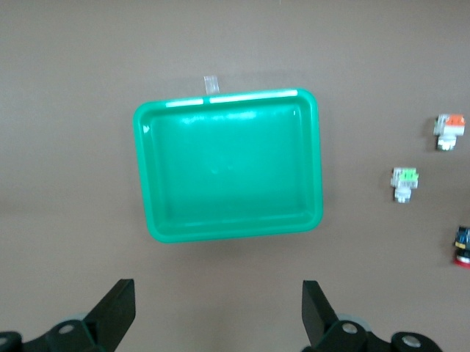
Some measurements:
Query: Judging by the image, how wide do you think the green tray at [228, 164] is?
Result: 330 millimetres.
